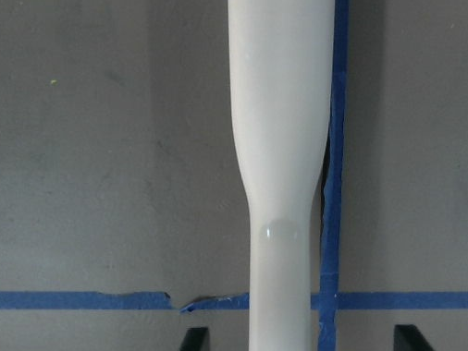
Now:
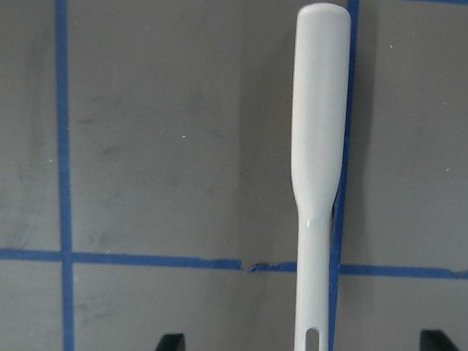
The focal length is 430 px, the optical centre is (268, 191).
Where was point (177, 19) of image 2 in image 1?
out of view
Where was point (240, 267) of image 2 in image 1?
[168, 305]
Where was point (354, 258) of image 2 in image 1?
[361, 281]
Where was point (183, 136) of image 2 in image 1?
[52, 81]
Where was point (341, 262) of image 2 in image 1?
[340, 289]
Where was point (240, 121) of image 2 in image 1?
[151, 50]
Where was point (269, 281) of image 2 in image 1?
[220, 325]
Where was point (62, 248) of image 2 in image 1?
out of view
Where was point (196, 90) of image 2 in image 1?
out of view
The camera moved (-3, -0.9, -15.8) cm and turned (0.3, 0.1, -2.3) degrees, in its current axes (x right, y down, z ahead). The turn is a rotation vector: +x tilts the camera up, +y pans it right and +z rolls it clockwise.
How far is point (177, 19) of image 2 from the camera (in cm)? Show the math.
Same point in image 1: out of view, so can't triangulate
Estimated depth ≈ 34.7 cm
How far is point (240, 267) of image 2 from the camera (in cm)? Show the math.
Same point in image 1: (168, 305)
Lens distortion: small
With the camera's turn undone = (168, 305) rotated by (-0.3, -0.1, 2.3) degrees = (163, 303)
Disparity in x = 163 − 240 = -77 px
Pixels from centre = 163 − 268 = -105 px
Depth = (focal length × move right − pixels from centre × move ahead) ÷ disparity = (430 × (-3) − (-105) × (-15.8)) ÷ (-77) = (-1290 − 1659) ÷ (-77) = -2949 ÷ (-77) = 38.3 cm
